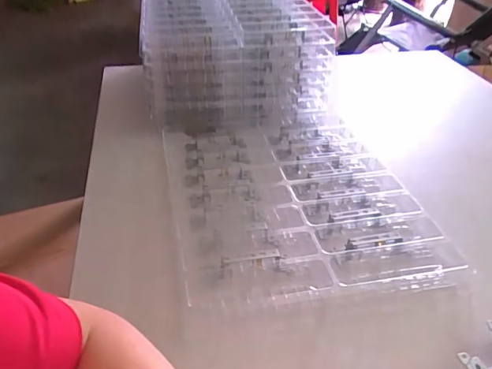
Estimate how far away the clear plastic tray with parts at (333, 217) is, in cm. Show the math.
Endpoints: (182, 260), (460, 254)
True size: about 41.3 cm
Size in the image = sqrt((460 - 182)^2 + (260 - 254)^2) = 278 px
Focal length: about 440 px
Depth = focal length * true size / size in the image = 440 * 41.3 / 278 = 65.4 cm
